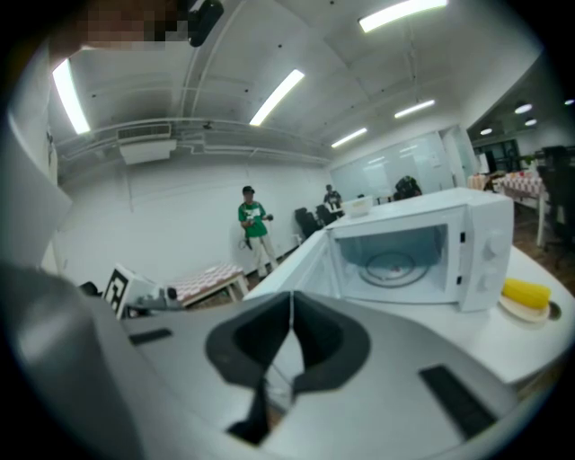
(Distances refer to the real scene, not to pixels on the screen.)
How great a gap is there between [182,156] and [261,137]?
2.204m

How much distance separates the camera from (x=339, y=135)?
15.043ft

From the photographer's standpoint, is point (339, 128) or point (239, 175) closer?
point (239, 175)

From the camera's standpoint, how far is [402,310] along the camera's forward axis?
0.266m

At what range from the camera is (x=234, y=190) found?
2.996m

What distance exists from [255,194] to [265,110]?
6.452ft

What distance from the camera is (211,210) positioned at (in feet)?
8.584

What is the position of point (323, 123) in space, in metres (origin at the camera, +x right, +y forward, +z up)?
(1.155, 4.007, 3.599)

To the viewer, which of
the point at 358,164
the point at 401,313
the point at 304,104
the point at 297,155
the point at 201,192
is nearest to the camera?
the point at 401,313

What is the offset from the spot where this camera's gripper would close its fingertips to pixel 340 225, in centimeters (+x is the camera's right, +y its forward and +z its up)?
(14.3, 24.8, 5.4)

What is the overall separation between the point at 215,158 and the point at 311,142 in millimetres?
3566

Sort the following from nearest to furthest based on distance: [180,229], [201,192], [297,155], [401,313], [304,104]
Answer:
[401,313], [180,229], [201,192], [304,104], [297,155]

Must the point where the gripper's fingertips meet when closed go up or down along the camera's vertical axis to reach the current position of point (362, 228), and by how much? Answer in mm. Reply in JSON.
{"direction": "up", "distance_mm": 47}

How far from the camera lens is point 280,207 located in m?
3.823

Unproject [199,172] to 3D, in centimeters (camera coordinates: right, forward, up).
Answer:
(-198.6, 251.9, 116.3)

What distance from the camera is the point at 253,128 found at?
308.6 centimetres

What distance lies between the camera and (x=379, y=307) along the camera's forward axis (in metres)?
0.313

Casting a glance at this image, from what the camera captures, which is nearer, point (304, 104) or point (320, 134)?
point (304, 104)

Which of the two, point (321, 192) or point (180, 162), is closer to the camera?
point (180, 162)

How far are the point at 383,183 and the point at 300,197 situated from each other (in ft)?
10.191

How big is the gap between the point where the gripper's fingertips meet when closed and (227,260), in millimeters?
2996

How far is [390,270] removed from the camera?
0.392m

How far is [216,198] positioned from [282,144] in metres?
2.739

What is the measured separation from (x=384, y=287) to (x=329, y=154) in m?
6.369

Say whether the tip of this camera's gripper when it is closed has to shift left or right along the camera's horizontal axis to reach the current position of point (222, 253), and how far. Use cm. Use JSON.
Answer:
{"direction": "left", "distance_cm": 143.5}

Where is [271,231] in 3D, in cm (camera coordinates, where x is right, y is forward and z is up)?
(-50.0, 351.2, -13.6)

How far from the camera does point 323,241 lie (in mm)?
355
